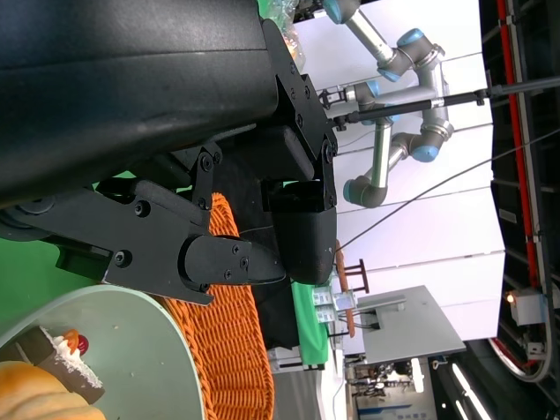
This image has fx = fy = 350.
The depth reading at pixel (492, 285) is 2.10 meters.
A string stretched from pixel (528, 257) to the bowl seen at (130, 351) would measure 4.36 meters.
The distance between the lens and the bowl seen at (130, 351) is 0.26 meters.
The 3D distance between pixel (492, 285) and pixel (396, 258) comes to 0.63 meters.
